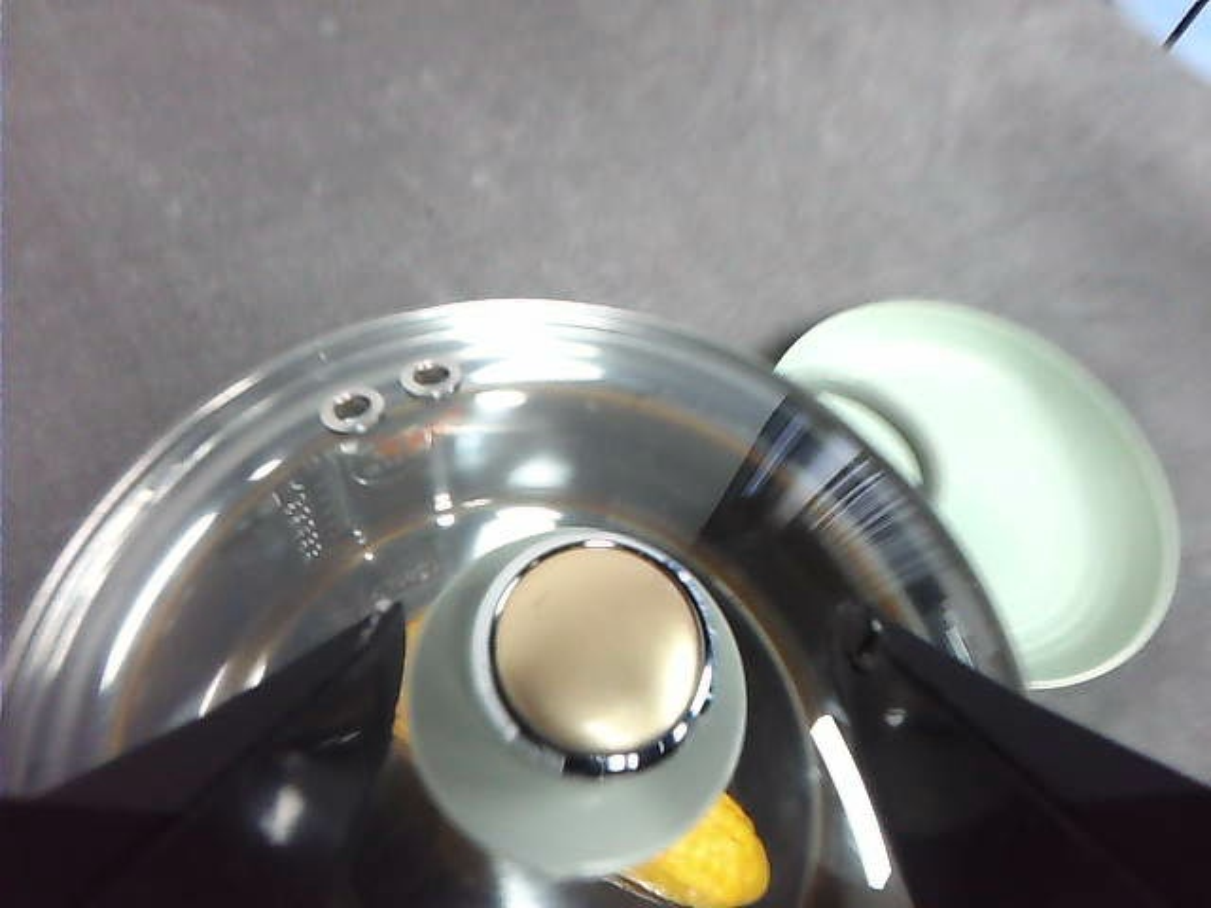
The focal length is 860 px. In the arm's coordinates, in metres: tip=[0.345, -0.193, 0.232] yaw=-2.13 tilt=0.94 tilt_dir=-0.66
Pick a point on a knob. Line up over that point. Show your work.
Knob: pixel (596, 655)
Where the gripper would land: (600, 682)
Gap right in the picture: about 0.000 m
Gap up in the picture: about 0.004 m
Picture right, in the arm's axes = (cos(yaw), sin(yaw)) = (cos(-2.13), sin(-2.13)) = (-0.531, -0.848)
Picture up, in the arm's axes = (-sin(yaw), cos(yaw)) = (0.848, -0.531)
Move = gap right * picture right + gap up * picture up = 0.000 * (-0.531, -0.848) + 0.004 * (0.848, -0.531) = (0.003, -0.002) m
New position = tip + move = (0.345, -0.193) + (0.003, -0.002) = (0.348, -0.195) m
Length of the move = sqrt(0.003^2 + (-0.002)^2) = 0.004 m
Lined up already (within 0.02 m)? 0.004 < 0.02, so yes
